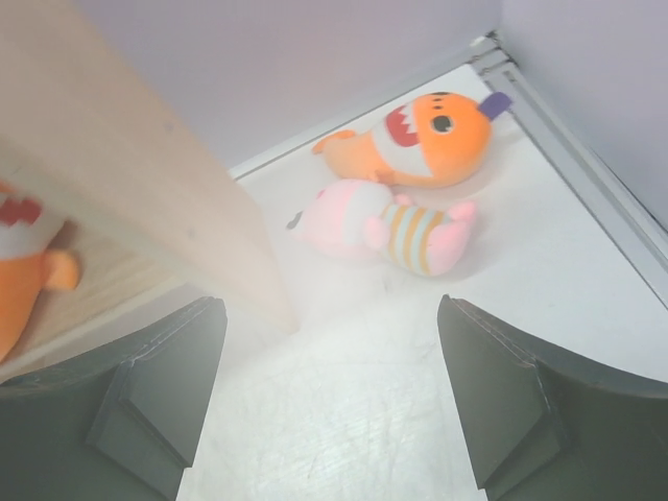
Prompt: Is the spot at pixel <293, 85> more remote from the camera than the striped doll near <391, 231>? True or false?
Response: True

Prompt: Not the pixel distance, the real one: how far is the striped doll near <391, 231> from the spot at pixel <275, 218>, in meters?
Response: 0.201 m

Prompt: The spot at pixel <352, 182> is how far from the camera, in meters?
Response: 0.455 m

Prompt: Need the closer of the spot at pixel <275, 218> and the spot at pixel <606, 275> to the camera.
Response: The spot at pixel <606, 275>

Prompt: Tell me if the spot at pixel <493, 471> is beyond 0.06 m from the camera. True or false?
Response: True

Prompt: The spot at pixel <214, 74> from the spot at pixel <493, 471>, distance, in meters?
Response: 0.520 m

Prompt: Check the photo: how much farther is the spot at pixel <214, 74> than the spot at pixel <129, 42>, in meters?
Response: 0.068 m

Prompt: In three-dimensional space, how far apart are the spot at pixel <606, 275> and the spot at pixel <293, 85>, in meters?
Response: 0.437 m

